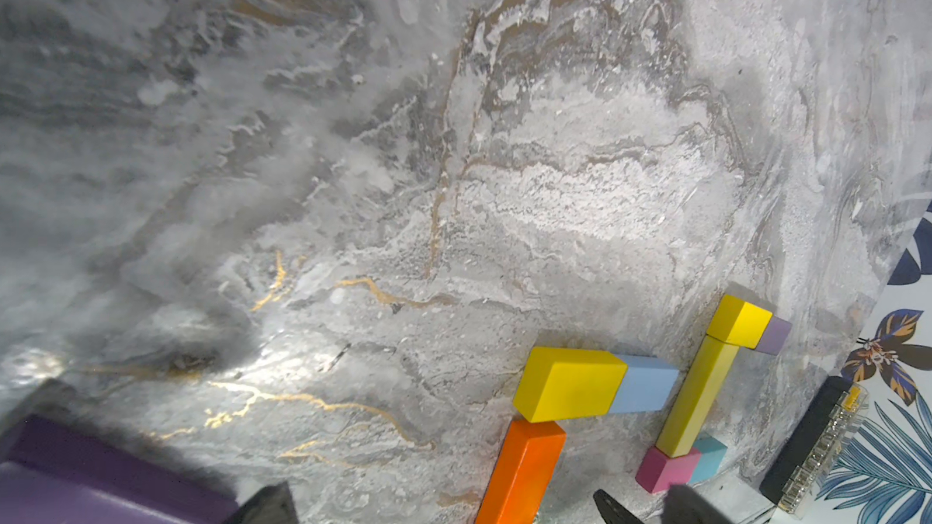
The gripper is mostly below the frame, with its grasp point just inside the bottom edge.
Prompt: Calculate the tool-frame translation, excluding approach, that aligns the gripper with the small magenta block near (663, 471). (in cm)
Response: Right: 13.8 cm, then down: 15.6 cm

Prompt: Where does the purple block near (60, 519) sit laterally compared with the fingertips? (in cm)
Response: Left: 9.9 cm

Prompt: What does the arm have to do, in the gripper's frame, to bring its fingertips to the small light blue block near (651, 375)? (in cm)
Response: Right: 10.1 cm, then down: 5.6 cm, then forward: 11.9 cm

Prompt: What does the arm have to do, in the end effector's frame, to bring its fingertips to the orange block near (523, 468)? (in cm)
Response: Right: 2.2 cm, then down: 7.2 cm, then forward: 7.1 cm

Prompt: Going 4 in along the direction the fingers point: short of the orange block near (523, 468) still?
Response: No

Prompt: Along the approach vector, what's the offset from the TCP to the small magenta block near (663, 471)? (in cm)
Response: Approximately 13.9 cm

